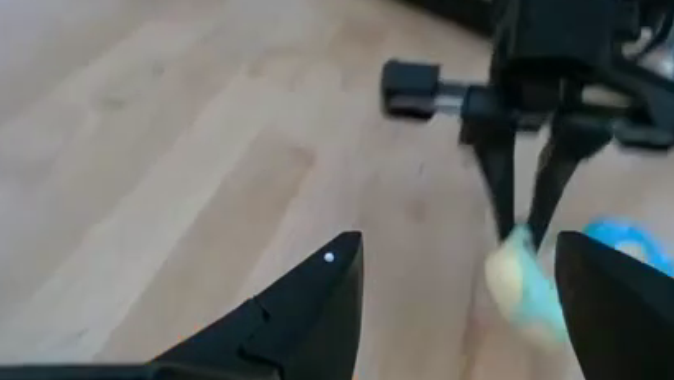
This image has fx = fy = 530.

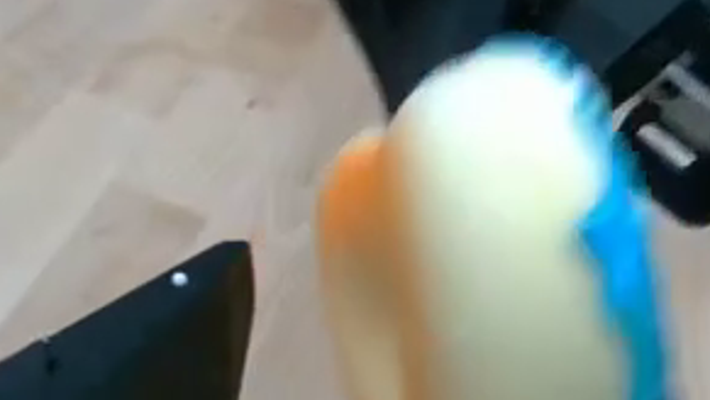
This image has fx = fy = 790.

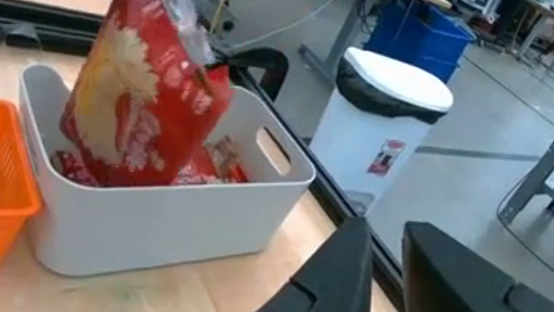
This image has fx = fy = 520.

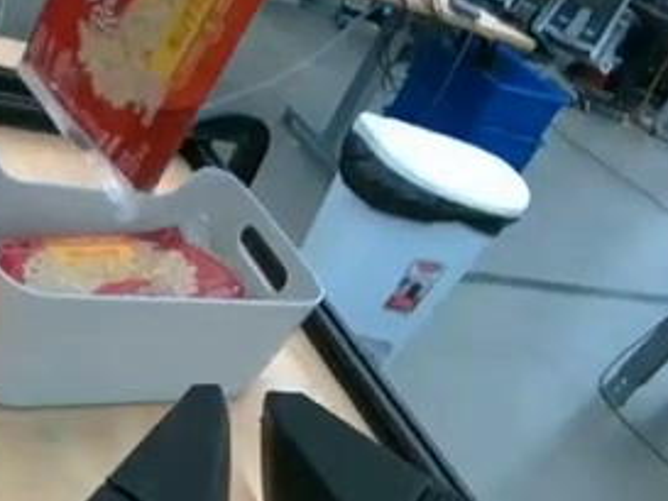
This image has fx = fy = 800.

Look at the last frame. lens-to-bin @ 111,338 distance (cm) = 36.6
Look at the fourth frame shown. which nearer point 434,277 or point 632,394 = point 434,277
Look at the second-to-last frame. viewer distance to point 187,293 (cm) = 36.4
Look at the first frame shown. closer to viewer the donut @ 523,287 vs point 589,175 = donut @ 523,287
